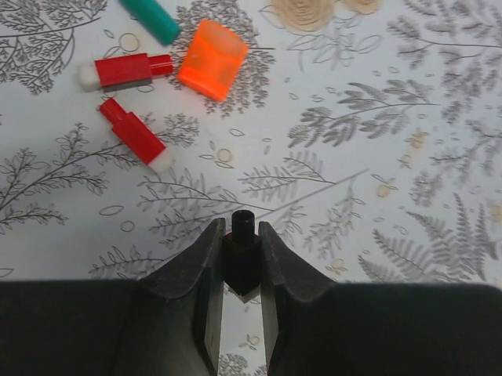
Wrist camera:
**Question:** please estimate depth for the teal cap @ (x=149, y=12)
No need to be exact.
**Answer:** about 14 cm

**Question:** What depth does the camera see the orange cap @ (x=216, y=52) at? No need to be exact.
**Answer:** about 15 cm

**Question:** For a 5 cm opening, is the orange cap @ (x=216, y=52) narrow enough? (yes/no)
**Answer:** yes

